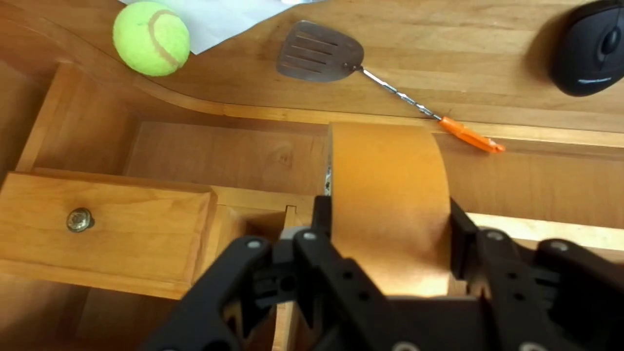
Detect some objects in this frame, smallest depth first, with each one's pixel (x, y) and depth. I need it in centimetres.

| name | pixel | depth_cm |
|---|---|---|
| black computer mouse | [588, 59] | 27.7 |
| green tennis ball | [150, 38] | 29.3 |
| metal spatula | [311, 51] | 32.7 |

